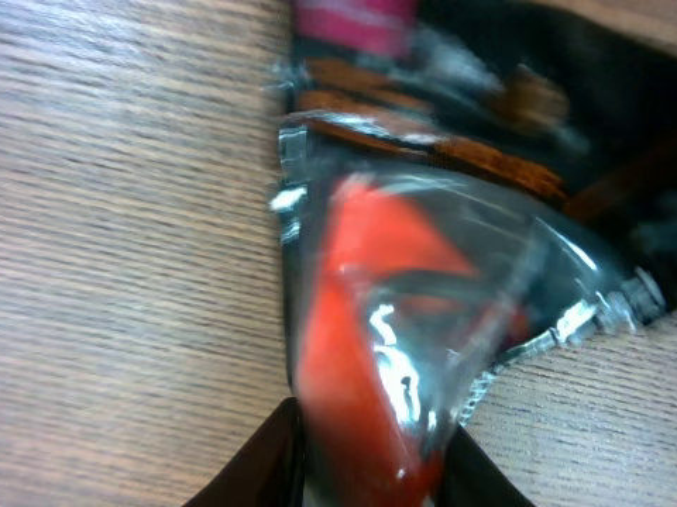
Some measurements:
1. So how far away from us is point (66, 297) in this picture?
4.3 inches.
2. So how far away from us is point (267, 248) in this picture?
3.9 inches.
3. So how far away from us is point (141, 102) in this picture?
3.5 inches.
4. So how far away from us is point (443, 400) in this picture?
3.2 inches.
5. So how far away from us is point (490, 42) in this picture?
3.1 inches.
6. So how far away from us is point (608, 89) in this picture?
3.1 inches.
